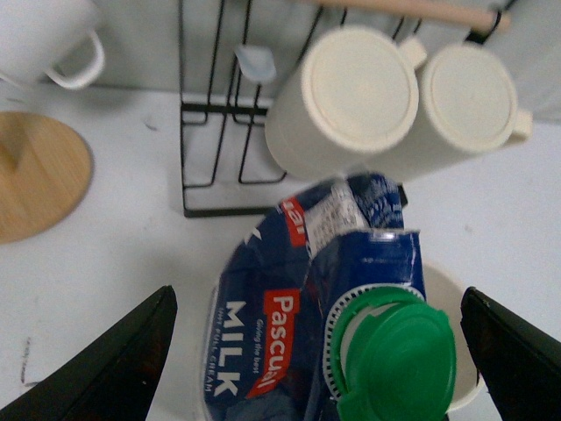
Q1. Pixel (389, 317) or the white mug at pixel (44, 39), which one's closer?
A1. Pixel (389, 317) sits closer.

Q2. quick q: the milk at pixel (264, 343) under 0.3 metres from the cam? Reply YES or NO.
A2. YES

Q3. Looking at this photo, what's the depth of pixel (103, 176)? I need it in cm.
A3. Estimated at 30.7 centimetres.

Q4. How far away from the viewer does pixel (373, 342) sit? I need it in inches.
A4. I'd estimate 2.9 inches.

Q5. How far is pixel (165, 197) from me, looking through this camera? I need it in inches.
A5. The depth is 12.3 inches.

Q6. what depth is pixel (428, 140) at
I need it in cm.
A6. Depth: 22.5 centimetres.

